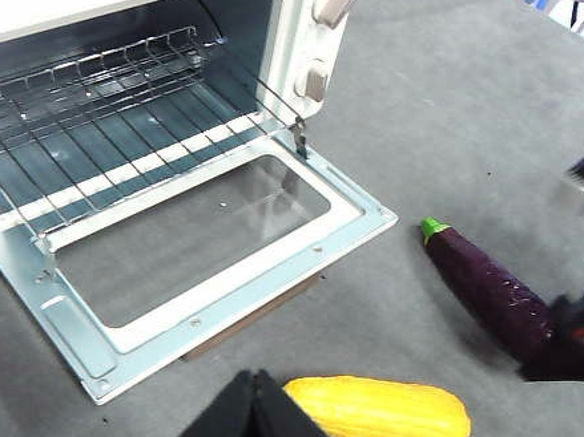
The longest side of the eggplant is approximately 154 mm.
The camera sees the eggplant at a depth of 479 mm.
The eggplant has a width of 43 mm.
